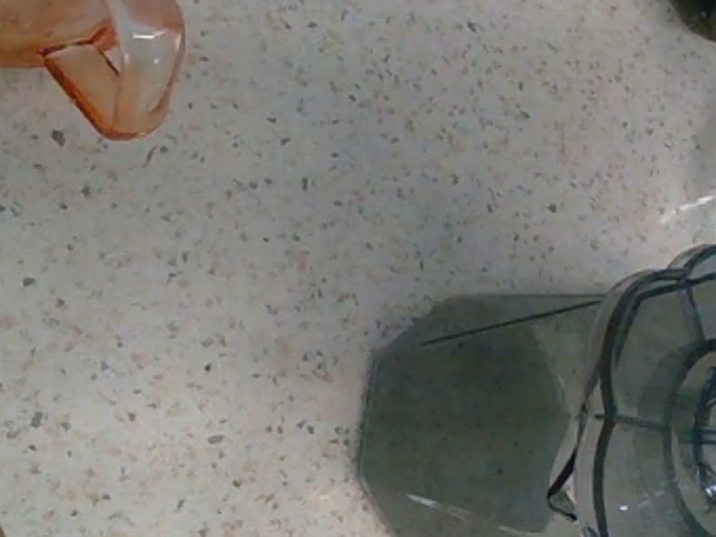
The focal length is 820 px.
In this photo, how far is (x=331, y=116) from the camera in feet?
0.878

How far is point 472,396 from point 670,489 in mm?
54

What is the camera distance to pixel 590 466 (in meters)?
0.171

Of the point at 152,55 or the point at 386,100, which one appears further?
the point at 386,100

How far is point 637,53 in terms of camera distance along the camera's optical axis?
1.143ft

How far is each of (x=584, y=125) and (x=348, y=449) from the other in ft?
0.538

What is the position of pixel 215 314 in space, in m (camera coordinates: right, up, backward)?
(-0.040, -0.013, -0.238)

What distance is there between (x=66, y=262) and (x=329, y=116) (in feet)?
0.312

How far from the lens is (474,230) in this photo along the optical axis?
289mm

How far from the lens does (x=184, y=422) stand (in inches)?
9.01

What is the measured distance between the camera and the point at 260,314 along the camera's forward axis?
24.5 centimetres

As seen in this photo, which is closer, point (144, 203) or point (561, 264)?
point (144, 203)

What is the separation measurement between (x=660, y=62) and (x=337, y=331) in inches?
8.04

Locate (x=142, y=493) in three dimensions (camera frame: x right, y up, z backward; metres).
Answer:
(-0.057, -0.060, -0.220)

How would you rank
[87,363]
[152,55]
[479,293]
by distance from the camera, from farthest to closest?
[479,293]
[87,363]
[152,55]

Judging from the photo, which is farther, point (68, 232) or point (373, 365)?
point (373, 365)

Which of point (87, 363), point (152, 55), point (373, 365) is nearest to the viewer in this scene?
point (152, 55)

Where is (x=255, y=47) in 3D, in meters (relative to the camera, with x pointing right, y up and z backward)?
(-0.032, 0.069, -0.258)

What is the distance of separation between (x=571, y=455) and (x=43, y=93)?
16.4 centimetres

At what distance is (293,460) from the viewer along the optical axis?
0.797 feet

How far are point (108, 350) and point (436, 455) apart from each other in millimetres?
92

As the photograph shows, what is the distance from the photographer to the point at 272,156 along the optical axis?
0.835 ft

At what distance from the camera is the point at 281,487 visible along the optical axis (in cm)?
24.0
